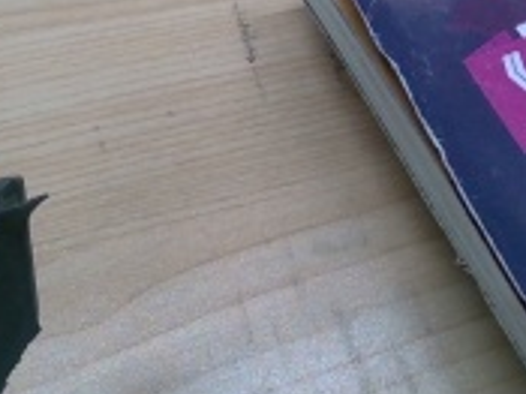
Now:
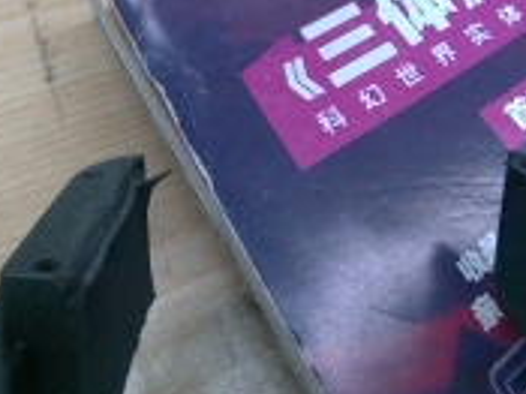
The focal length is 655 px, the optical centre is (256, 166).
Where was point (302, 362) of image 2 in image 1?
out of view
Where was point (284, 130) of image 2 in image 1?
[506, 116]
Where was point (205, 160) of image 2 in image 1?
[438, 134]
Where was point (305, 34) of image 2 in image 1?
[520, 31]
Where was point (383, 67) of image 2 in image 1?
out of view
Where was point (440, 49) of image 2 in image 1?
out of view
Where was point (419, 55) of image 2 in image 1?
out of view
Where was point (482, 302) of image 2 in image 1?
out of view
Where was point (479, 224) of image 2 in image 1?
out of view
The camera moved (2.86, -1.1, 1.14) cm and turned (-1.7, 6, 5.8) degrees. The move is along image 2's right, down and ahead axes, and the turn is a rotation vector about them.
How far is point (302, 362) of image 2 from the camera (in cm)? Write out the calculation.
In image 1: out of view, so can't triangulate
Estimated depth ≈ 10.2 cm
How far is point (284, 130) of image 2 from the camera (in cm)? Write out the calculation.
In image 1: (506, 116)
Lens distortion: small
Without the rotation = (506, 116) rotated by (1.7, -6, -5.8) degrees = (424, 77)
Parallax in x = 424 - 284 = 140 px
Pixels from centre = 424 - 256 = 168 px
Depth = (focal length × move right - pixels from centre × move ahead) / parallax = (655 × 2.86 - 168 × 1.14) / 140 = (1873.3 - 191.52) / 140 = 1681.78 / 140 = 12.0 cm
